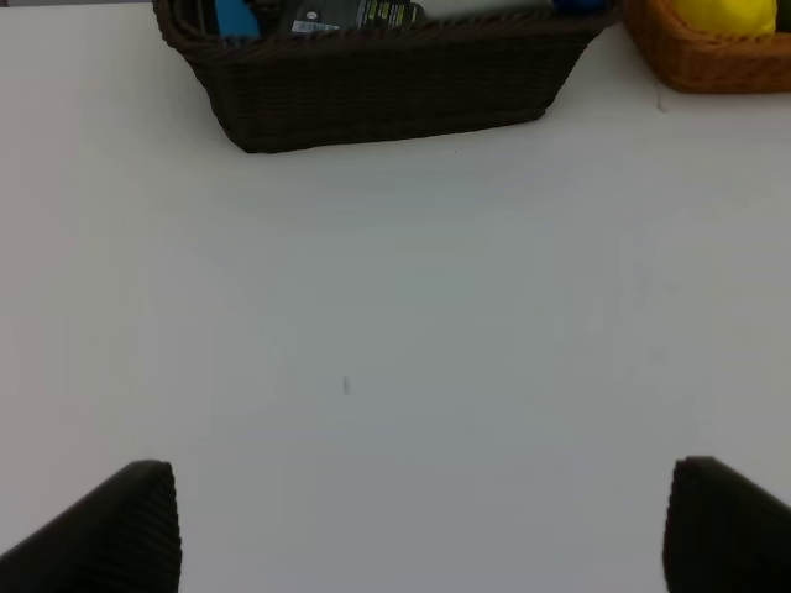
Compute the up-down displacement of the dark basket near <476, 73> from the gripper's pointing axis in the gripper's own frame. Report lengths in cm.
up: 1.8cm
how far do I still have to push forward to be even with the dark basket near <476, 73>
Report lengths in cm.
42.6cm
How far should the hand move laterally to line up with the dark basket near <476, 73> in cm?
right: 4.9cm
